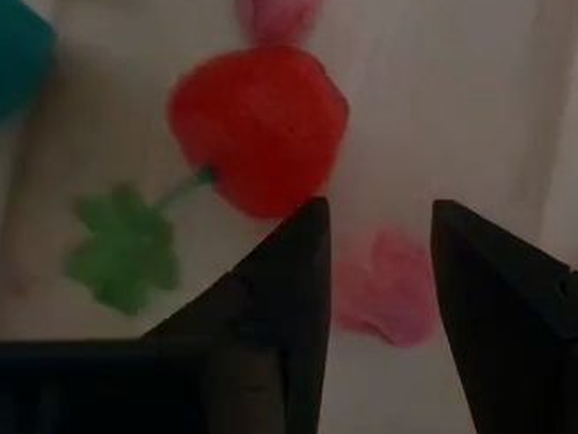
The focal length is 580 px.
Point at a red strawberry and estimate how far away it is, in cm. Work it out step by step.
Location: (256, 107)
Opposite edges: (205, 63), (325, 182)
Apparent size = sqrt((325 - 205)**2 + (182 - 63)**2) = 169 px
Physical size ~ 3.7 cm
Depth = focal length * physical size / apparent size = 580 * 3.7 / 169 = 12.7 cm
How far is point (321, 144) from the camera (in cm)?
12.5
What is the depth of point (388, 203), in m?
0.150
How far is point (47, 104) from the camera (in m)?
0.145
